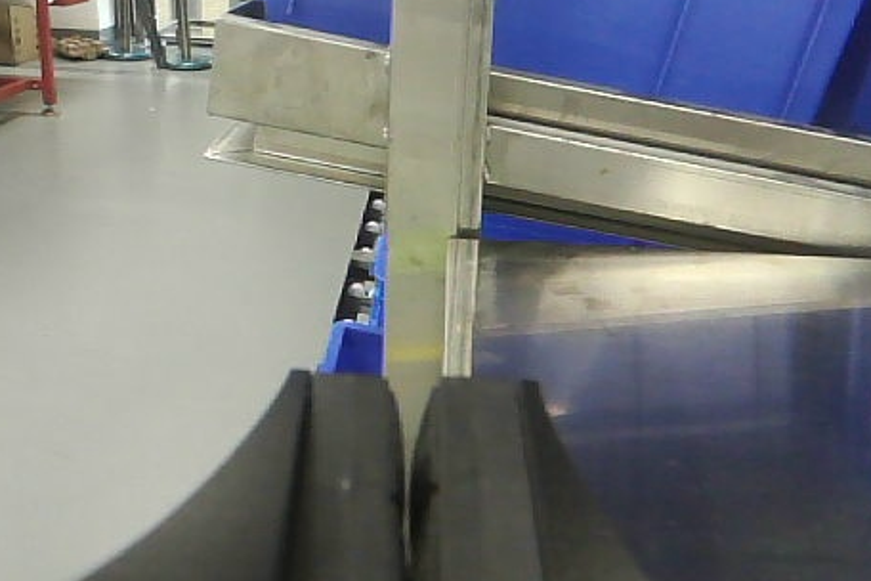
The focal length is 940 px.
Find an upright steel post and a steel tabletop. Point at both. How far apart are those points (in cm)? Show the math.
Upright steel post: at (444, 85), depth ≈ 58.9 cm
Steel tabletop: at (749, 450), depth ≈ 38.1 cm
Difference in the image plane ≈ 21.0 cm
Depth difference = 58.9 - 38.1 = 20.8 cm
Distance = √(difference in the image plane² + depth difference²) = √(21.0² + 20.8²) = 29.6 cm
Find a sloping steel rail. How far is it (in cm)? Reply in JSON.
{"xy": [711, 151], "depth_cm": 63.4}
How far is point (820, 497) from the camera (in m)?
0.360
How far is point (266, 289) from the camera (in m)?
2.407
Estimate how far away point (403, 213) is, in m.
0.617
